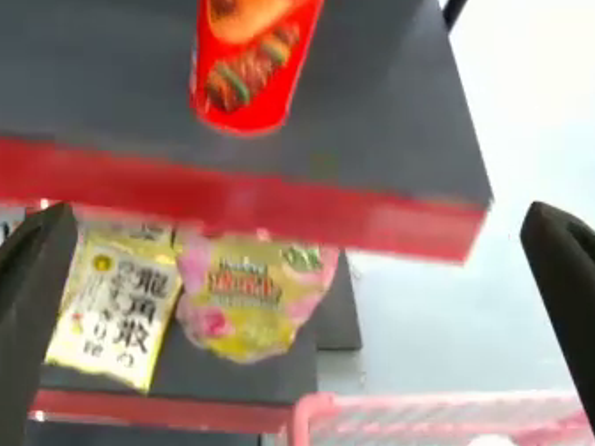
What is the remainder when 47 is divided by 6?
The remainder is 5, because 6 times 7 is 42.
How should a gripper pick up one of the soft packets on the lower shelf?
Pinch it gently, without crushing it
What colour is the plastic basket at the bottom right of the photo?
Pink
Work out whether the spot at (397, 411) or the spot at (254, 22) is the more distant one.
the spot at (397, 411)
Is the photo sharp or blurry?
Rather blurry
